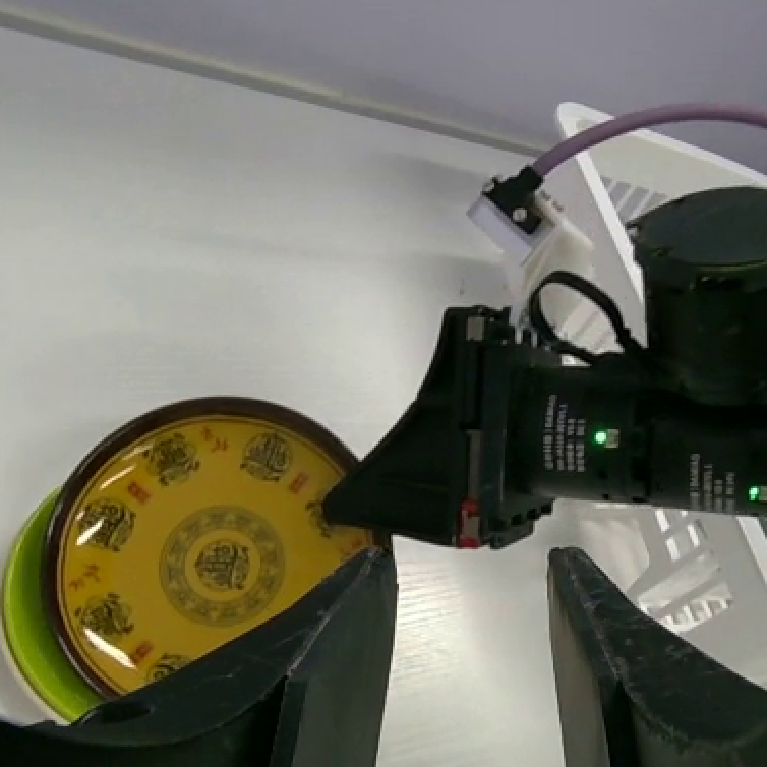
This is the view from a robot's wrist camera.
Q1. How far laterally do the gripper fingers have to travel to be aligned with the plate at (x=190, y=532), in metres? Use a full sentence.
A1. In the left-right direction, the plate at (x=190, y=532) is displaced from the claw by 0.134 m to the left.

Q2. If the end effector travels 0.3 m straight along where it's pointed, does it stop short of the plate at (x=190, y=532)? True or false?
A2. False

